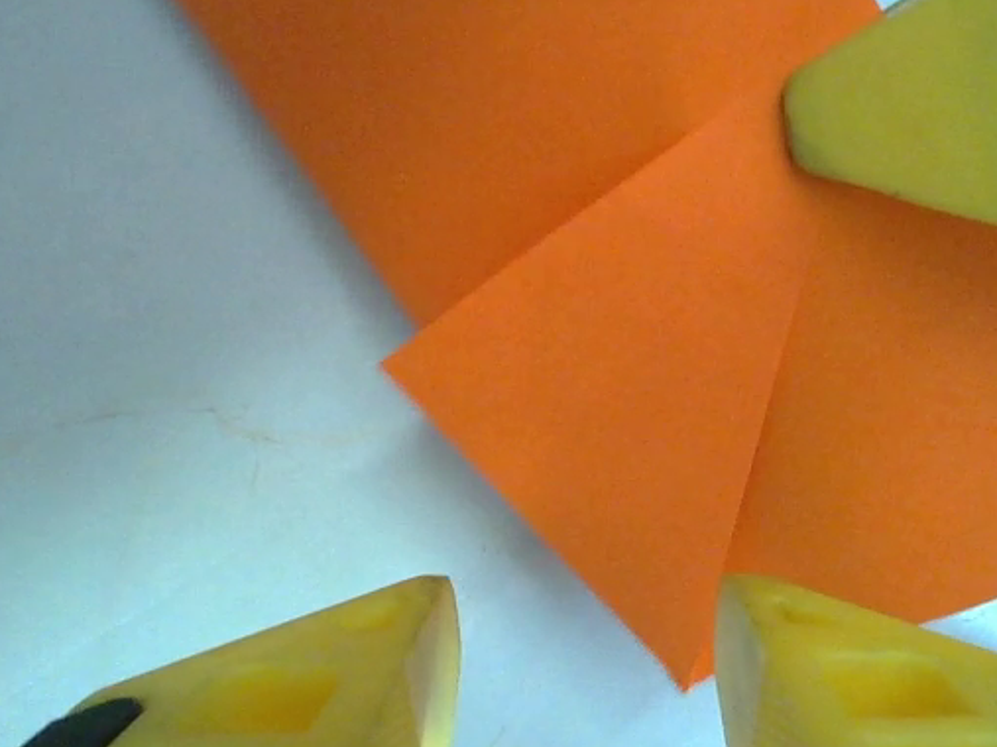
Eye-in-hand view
### My fingers need to get to the orange sheet at <474, 42>. Left or right, up or down, forward or back, by how much each?
[A] 1.9 cm to the left / 5.9 cm down / 6.8 cm forward [B] 1.9 cm to the left / 5.9 cm up / 6.8 cm forward
B

